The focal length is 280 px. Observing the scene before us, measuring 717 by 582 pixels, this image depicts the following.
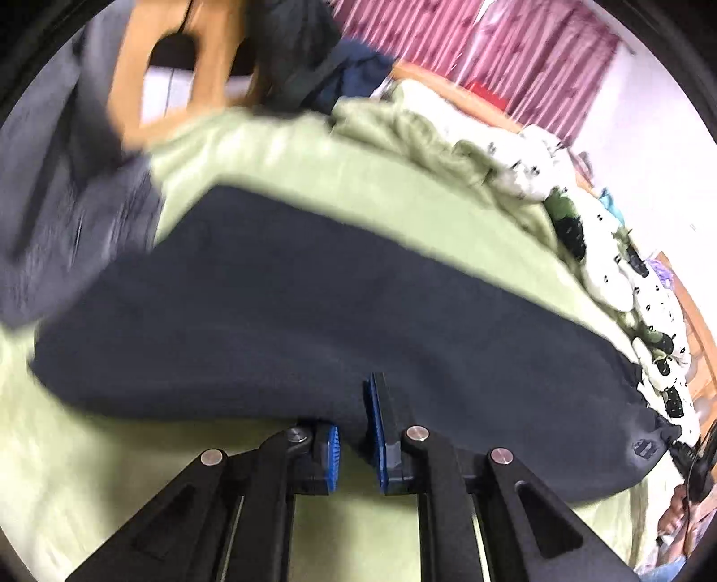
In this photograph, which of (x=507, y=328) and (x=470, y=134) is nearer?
(x=507, y=328)

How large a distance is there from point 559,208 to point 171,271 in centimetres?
82.2

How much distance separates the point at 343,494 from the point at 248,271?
0.182 m

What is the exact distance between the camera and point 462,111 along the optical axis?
69.0cm

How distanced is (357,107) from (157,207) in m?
0.558

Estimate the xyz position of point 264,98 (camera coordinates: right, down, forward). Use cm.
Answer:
(-23.4, -55.3, 52.9)

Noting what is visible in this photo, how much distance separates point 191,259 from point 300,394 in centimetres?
17.6

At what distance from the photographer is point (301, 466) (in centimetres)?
6.7

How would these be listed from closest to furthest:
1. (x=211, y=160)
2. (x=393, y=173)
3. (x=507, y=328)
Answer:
(x=507, y=328)
(x=211, y=160)
(x=393, y=173)

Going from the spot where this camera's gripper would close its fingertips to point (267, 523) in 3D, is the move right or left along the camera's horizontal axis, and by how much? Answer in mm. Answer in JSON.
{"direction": "left", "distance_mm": 18}

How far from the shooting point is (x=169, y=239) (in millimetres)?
204

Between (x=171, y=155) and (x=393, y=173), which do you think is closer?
(x=171, y=155)

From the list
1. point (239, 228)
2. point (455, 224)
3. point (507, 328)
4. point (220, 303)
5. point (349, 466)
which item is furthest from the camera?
point (455, 224)

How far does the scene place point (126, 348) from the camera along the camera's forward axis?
0.127m

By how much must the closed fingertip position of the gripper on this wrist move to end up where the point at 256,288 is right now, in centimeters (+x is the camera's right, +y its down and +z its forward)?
(-7.7, -5.2, 7.6)

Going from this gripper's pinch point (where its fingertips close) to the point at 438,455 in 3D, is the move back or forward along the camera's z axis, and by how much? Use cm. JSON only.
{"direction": "back", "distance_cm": 6.4}

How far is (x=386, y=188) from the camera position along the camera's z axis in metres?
0.438

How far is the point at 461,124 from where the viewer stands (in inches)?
21.88

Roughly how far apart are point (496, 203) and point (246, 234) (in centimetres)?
62.6

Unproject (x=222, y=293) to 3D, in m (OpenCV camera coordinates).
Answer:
(-0.100, -0.013, 0.193)

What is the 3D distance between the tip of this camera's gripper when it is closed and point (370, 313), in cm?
10.4

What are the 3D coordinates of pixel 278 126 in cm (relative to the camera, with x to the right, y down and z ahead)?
(-16.9, -41.2, 49.6)

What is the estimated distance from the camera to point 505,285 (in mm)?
371

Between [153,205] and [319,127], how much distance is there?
0.512 metres

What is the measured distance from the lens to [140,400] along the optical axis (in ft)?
0.347

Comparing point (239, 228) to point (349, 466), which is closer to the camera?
point (349, 466)

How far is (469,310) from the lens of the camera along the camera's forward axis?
284 millimetres
